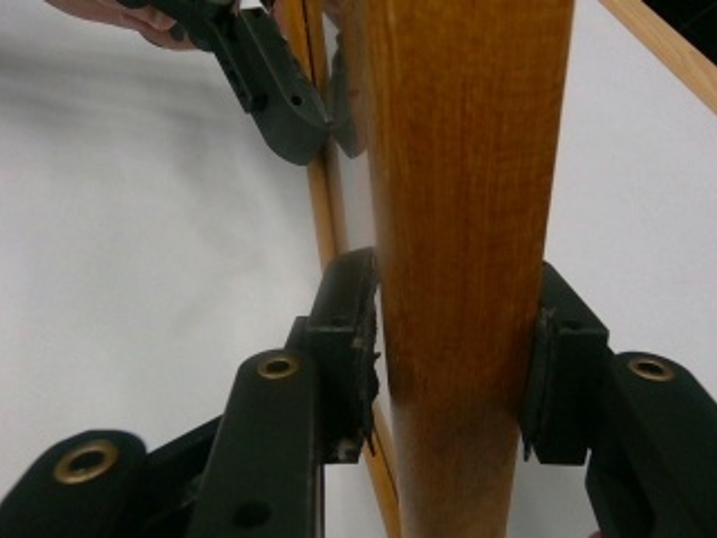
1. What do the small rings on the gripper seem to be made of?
They seem to be made of brass or a similar metal.
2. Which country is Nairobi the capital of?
Kenya
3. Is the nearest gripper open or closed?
It is partly open, with its jaws on either side of a brown piece.
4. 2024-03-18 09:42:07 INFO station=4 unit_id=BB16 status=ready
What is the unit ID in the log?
The unit ID is BB16.
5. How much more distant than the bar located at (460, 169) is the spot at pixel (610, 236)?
20.7 centimetres
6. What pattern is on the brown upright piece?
It has a fine wood grain running along it.
